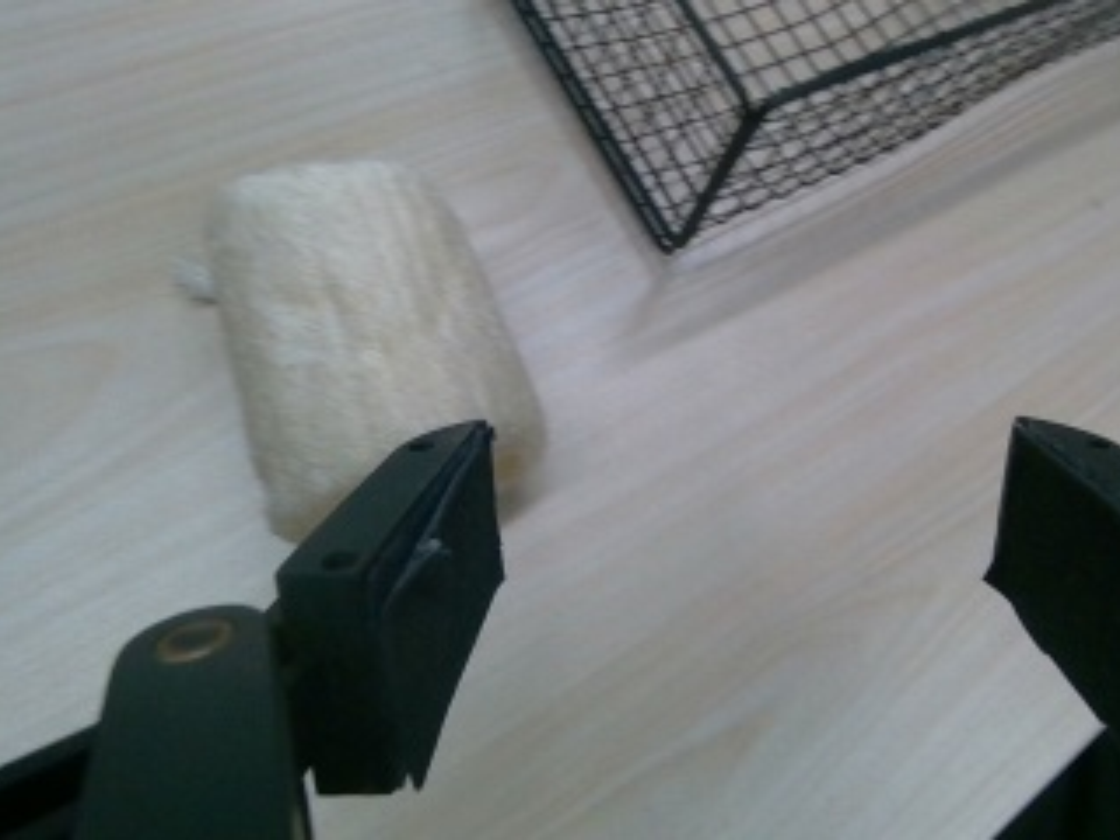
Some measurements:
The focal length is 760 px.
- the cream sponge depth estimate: 0.16m
